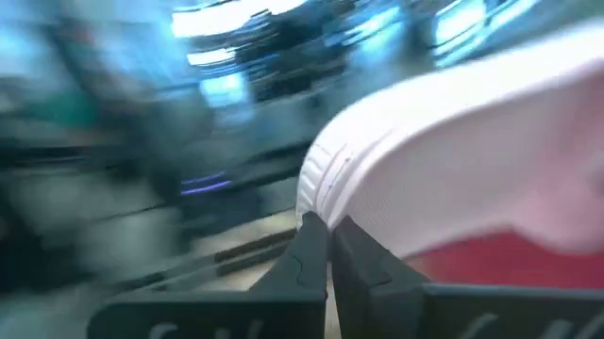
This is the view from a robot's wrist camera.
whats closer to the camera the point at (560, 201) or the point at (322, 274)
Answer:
The point at (322, 274)
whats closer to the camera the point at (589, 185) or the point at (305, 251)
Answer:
The point at (305, 251)
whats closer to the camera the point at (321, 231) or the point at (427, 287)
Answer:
The point at (427, 287)
